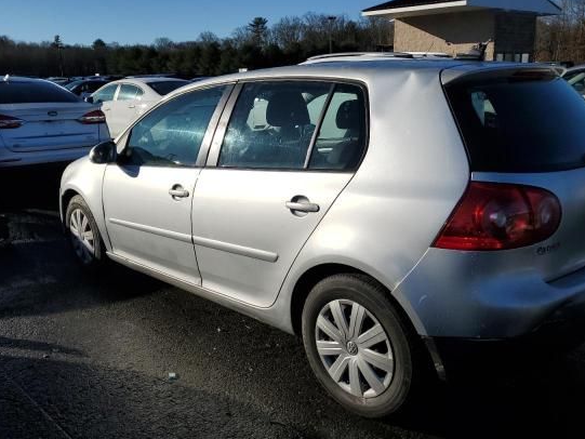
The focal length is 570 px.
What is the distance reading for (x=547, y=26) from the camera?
46.3 metres

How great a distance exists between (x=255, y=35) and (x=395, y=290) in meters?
71.2

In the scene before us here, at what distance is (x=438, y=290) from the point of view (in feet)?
7.61

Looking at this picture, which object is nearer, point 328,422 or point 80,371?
point 328,422

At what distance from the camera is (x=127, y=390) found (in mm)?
3134

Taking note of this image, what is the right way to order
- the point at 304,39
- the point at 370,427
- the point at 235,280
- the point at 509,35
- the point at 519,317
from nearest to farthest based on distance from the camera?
the point at 519,317
the point at 370,427
the point at 235,280
the point at 509,35
the point at 304,39

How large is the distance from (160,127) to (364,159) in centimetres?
188

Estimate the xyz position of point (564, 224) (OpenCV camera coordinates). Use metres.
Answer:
(1.14, 0.02, 2.37)

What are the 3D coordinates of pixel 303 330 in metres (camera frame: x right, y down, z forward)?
(0.06, 0.57, 2.93)

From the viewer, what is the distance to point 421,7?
27.6 metres

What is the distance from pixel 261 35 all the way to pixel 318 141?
70413 millimetres

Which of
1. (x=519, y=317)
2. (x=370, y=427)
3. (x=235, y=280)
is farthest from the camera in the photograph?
(x=235, y=280)

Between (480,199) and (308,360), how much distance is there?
4.46 feet

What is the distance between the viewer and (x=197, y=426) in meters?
2.79

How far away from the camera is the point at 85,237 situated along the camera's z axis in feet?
15.8

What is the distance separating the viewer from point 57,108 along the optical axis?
7.25 m

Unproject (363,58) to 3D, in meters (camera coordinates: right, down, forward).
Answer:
(0.41, -0.92, 3.29)

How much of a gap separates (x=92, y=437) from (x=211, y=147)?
1.69m

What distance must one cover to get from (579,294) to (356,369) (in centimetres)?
104

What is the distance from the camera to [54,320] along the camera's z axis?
4101 mm

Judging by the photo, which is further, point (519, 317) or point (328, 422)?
point (328, 422)

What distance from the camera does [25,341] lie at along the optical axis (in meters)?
3.78

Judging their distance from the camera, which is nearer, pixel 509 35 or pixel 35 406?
pixel 35 406
